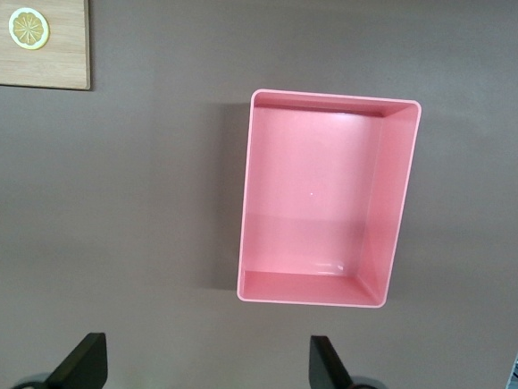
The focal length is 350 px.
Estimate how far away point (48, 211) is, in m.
0.61
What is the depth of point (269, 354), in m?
0.69
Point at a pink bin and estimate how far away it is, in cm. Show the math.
Pixel: (328, 161)
Edges: (245, 194), (403, 206)
Apparent size = √((403 - 245)² + (206 - 194)²) = 158 px
True size ≈ 25.4 cm
Depth = focal length × true size / apparent size = 350 × 25.4 / 158 = 56.3 cm
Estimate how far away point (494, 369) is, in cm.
69.7
